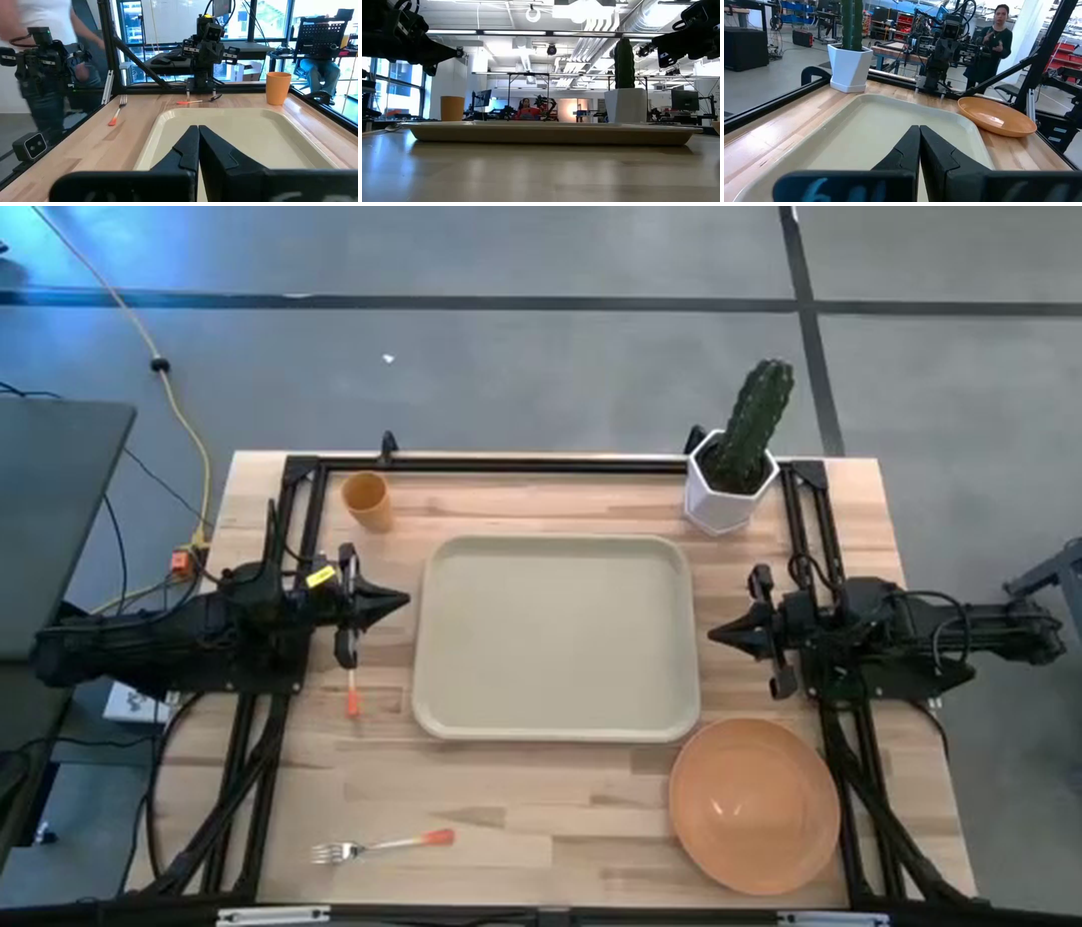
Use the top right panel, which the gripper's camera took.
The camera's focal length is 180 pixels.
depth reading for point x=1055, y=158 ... 0.46 meters
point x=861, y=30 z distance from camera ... 0.58 meters
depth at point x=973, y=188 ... 0.04 meters
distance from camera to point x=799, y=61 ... 3.76 meters
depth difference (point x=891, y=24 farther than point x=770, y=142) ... 4.13 meters
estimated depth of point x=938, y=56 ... 0.56 meters
